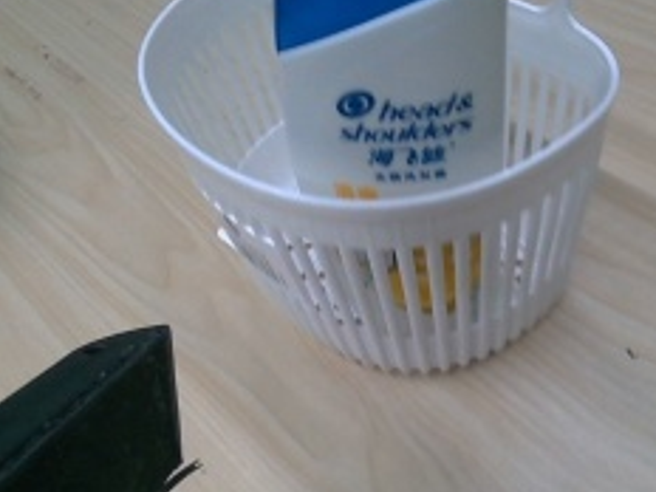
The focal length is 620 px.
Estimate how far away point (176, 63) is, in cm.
21.6
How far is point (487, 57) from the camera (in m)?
0.160
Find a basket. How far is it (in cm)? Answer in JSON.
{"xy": [417, 278], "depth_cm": 18.5}
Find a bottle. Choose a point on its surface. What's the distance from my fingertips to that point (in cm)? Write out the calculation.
Where the fingertips would meet: pixel (462, 346), depth ≈ 11.2 cm
Bottle: pixel (388, 24), depth ≈ 14.7 cm
Forward = object depth - fingertip depth = 14.7 - 11.2 = 3.5 cm
Right of the fingertips ≈ -1.5 cm
Down from the fingertips ≈ -7.5 cm
Distance = √(forward² + right² + down²) = √(3.5² + (-1.5)² + (-7.5)²) = 8.4 cm
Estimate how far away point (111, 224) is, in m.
0.302
